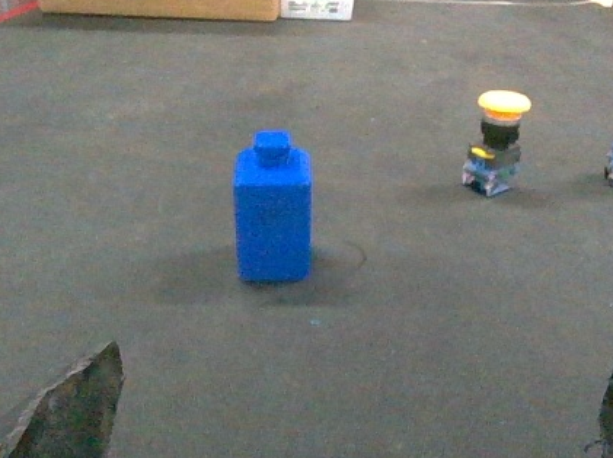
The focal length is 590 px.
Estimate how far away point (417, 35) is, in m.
1.069
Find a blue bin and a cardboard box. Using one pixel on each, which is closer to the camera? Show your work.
Blue bin: pixel (271, 169), depth ≈ 35.9 cm
Cardboard box: pixel (296, 5), depth ≈ 115.9 cm
Depths: 35.9 < 115.9
Answer: blue bin
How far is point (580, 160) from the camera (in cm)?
56.5
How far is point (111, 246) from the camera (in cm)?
41.7
